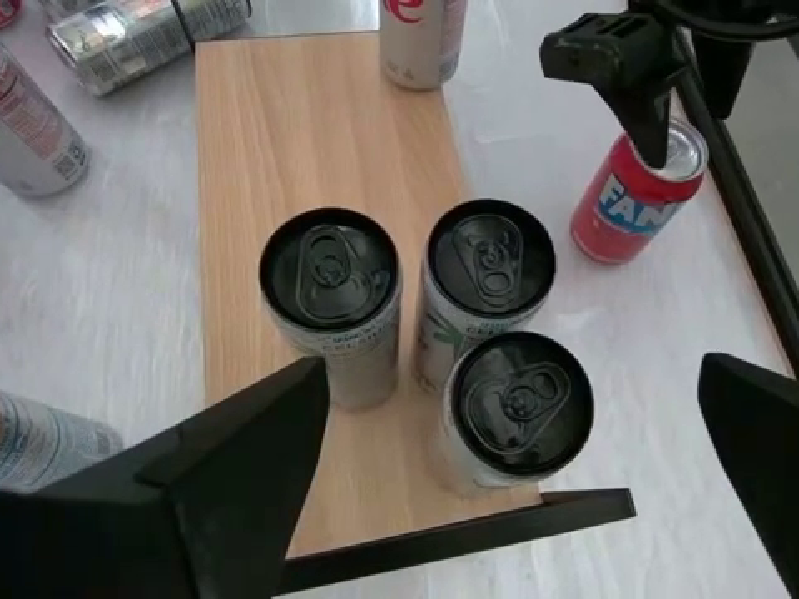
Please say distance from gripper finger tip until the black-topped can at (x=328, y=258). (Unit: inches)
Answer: 5.1
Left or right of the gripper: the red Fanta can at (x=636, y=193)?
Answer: right
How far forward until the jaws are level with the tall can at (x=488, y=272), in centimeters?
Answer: 11.5
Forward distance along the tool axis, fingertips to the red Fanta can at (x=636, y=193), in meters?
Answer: 0.269
